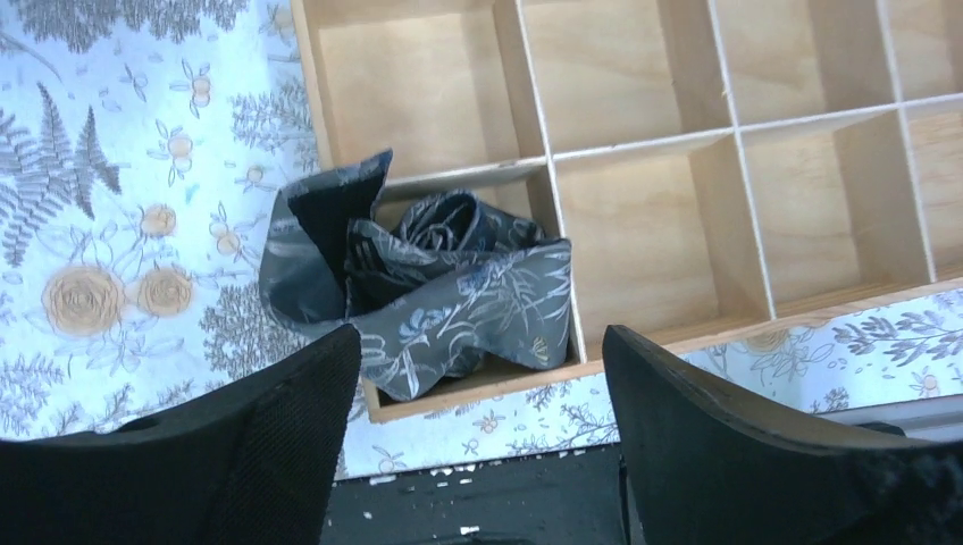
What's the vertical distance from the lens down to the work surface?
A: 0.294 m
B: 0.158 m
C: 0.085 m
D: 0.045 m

A

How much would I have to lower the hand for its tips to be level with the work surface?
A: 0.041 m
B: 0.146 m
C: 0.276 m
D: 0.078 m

B

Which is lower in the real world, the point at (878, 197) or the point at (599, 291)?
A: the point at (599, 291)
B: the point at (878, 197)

A

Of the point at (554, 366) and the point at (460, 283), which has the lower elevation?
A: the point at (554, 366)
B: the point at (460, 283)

A

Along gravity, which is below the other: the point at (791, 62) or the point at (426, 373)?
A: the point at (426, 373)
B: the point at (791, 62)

B

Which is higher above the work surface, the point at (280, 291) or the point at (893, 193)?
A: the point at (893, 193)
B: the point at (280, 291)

B

